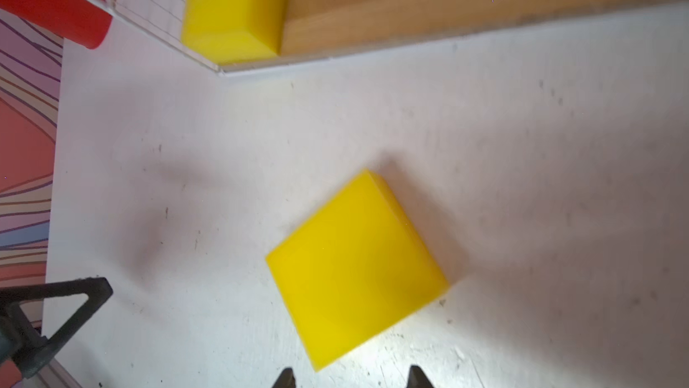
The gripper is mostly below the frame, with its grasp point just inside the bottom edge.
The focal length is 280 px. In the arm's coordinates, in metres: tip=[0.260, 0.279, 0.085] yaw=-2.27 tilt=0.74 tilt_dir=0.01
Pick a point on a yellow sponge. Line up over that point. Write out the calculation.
Yellow sponge: at (355, 269)
Spot straight below the gripper: (409, 327)
Gap right in the image ≈ -0.019 m
Gap up in the image ≈ 0.031 m
Image right, in the arm's axes = (cos(yaw), sin(yaw)) = (cos(-2.27), sin(-2.27)) = (-0.644, -0.765)
Image up, in the arm's axes = (-sin(yaw), cos(yaw)) = (0.765, -0.644)
Move = gap right · image right + gap up · image up = -0.019 · (-0.644, -0.765) + 0.031 · (0.765, -0.644) = (0.036, -0.005) m
Target = tip + move = (0.260, 0.279) + (0.036, -0.005) = (0.296, 0.274) m
Distance to move = √(0.036² + (-0.005)²) = 0.036 m
Already lined up (within 0.02 m)? 0.036 ≥ 0.02, so no
